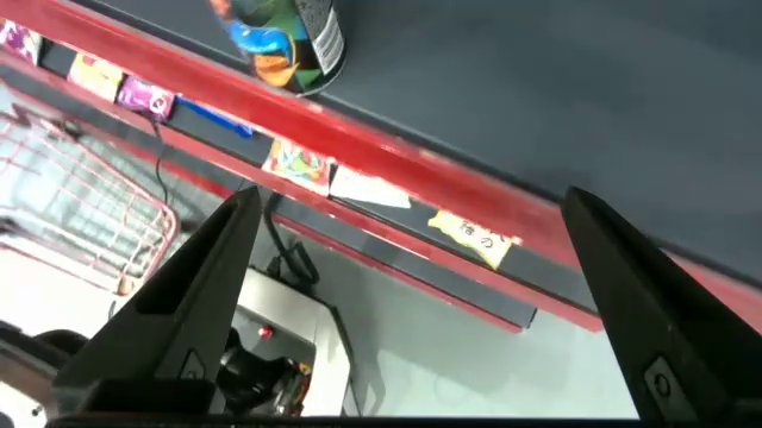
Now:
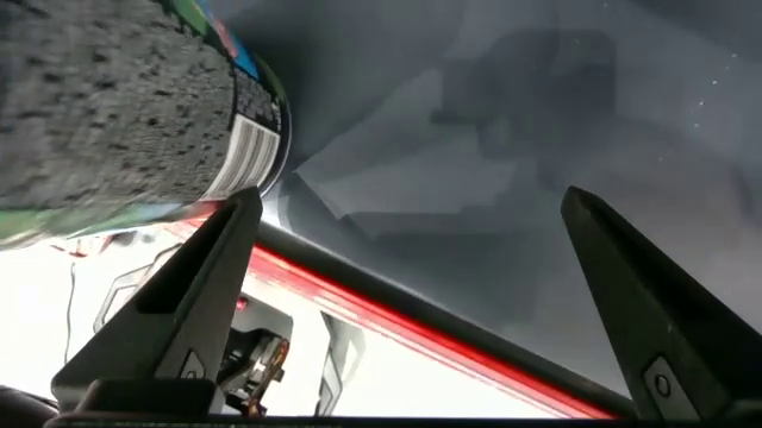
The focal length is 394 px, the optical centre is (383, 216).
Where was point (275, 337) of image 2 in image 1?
[298, 373]
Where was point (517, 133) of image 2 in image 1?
[477, 46]
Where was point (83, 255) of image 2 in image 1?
[124, 294]
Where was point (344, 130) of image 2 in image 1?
[374, 47]
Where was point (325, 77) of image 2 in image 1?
[363, 20]
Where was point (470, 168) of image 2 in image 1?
[450, 65]
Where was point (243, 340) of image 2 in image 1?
[267, 371]
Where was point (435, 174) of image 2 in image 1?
[429, 69]
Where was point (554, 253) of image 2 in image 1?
[505, 111]
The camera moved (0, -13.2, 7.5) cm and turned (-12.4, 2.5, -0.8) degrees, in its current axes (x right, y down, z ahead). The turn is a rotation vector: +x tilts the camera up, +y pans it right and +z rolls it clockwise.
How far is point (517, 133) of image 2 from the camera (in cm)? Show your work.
Same point in image 1: (477, 46)
Lens distortion: small
Corrected for the turn = (477, 46) rotated by (12.4, -2.5, 0.8) degrees = (473, -64)
Disparity in y = -64 - 133 = -197 px
Pixels from centre = -64 - 216 = -280 px
Depth = (focal length · move down - pixels from centre · move ahead) / disparity = (394 · (-13.2) - (-280) · 7.5) / (-197) = (-5200.8 - (-2100)) / (-197) = -3100.8 / (-197) = 15.7 cm
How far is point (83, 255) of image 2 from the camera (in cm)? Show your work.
Same point in image 1: (124, 294)
Lens distortion: small
Corrected for the turn = (124, 294) rotated by (12.4, -2.5, 0.8) degrees = (103, 205)
Disparity in y = 205 - 255 = -50 px
Pixels from centre = 205 - 216 = -11 px
Depth = (focal length · move down - pixels from centre · move ahead) / disparity = (394 · (-13.2) - (-11) · 7.5) / (-50) = (-5200.8 - (-82.5)) / (-50) = -5118.3 / (-50) = 102.4 cm
